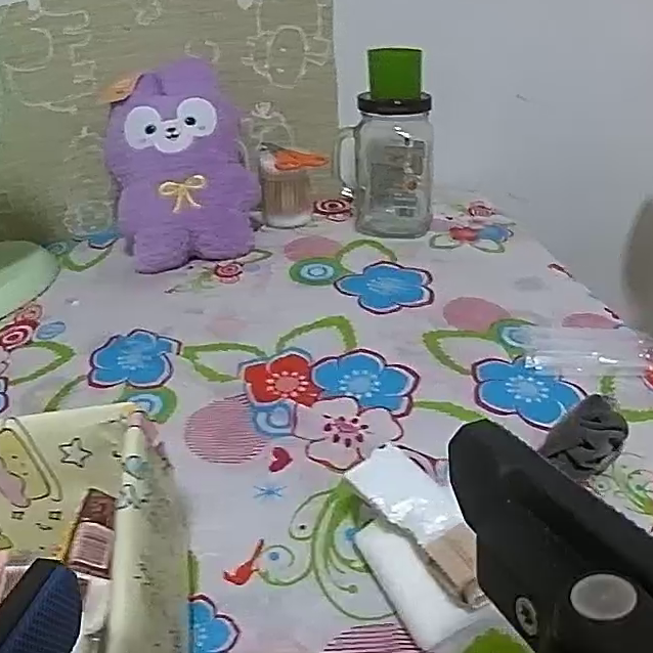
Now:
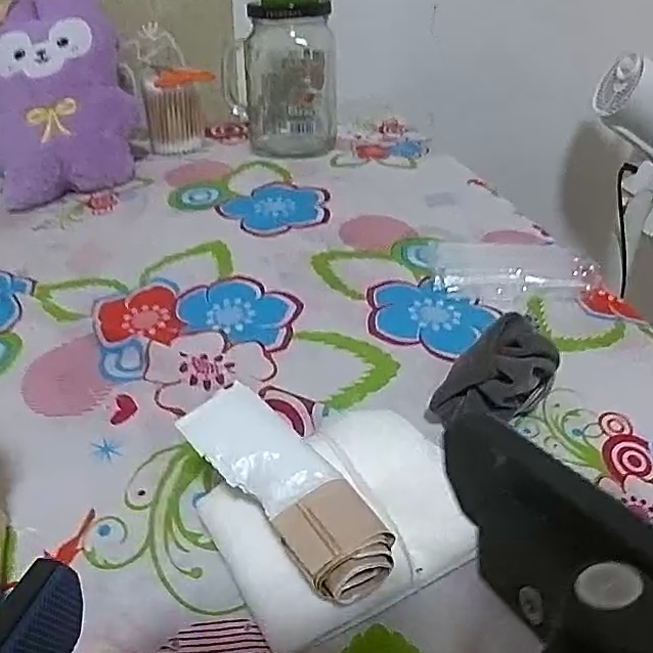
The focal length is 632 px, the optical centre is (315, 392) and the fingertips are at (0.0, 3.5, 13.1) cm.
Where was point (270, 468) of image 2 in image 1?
[422, 510]
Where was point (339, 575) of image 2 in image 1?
[472, 589]
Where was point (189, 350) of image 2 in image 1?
[330, 412]
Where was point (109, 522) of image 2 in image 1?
[277, 550]
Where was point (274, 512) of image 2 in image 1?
[425, 542]
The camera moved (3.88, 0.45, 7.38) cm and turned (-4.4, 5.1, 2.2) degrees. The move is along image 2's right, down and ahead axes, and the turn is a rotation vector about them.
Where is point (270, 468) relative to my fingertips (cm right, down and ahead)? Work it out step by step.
Same point in image 1: (422, 510)
Lens distortion: small
With the camera's turn undone = (422, 510) rotated by (4.4, -5.1, -2.2) degrees = (367, 456)
Shift in x = 367 − 270 = 97 px
Pixels from centre = 367 − 315 = 52 px
Depth = (focal length × move right − pixels from centre × move ahead) ÷ shift = (632 × 3.88 − 52 × 7.38) ÷ 97 = (2452.16 − 383.76) ÷ 97 = 2068.4 ÷ 97 = 21.3 cm
Right of the camera = (x − centre x) × depth ÷ focal length = (270 − 315) × 21.3 ÷ 632 = -1.5 cm
Down from the camera = (y − centre y) × depth ÷ focal length = (468 − 392) × 21.3 ÷ 632 = 2.6 cm
From the fingertips = (right, down, depth) − fingertips = (-1.5, 2.6, 21.3) − (0.0, 3.5, 13.1) = (-1.5, -0.9, 8.2) cm
Between the fingers? no
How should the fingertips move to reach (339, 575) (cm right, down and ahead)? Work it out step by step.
Same point in image 1: (472, 589)
Lens distortion: too large to triangulate
Depth by eye ≈ 18.0 cm
Right of the camera ≈ 0.7 cm
Down from the camera ≈ 5.4 cm
From the fingertips = (right, down, depth) − fingertips = (0.7, 5.4, 18.0) − (0.0, 3.5, 13.1) = (0.7, 1.9, 4.9) cm
Between the fingers? no
